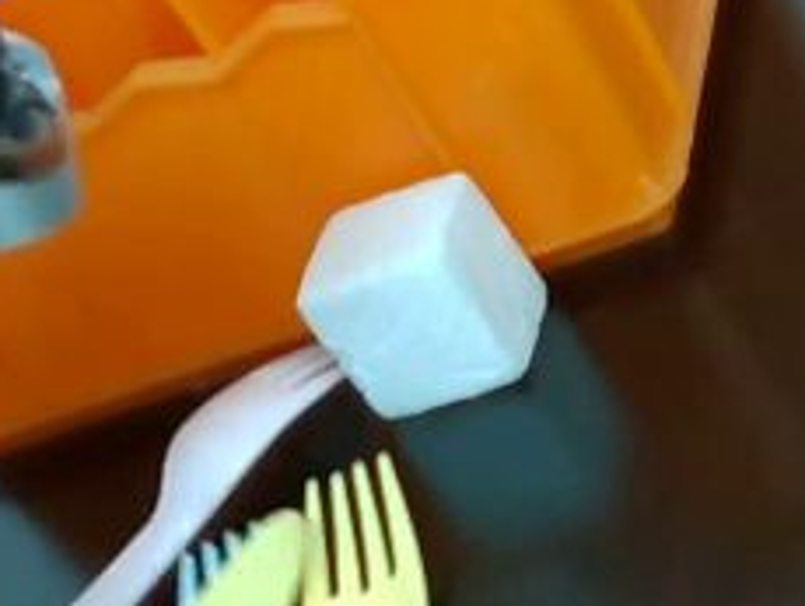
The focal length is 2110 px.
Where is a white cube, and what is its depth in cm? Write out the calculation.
Location: (418, 288)
Edge pixels: (357, 204), (487, 391)
Apparent span = sqrt((487 - 357)^2 + (391 - 204)^2) = 228 px
Physical span ≈ 4.6 cm
Distance = focal length * physical span / apparent span = 2110 * 4.6 / 228 = 42.6 cm
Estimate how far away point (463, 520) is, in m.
0.398
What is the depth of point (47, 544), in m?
0.472
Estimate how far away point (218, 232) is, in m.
0.449
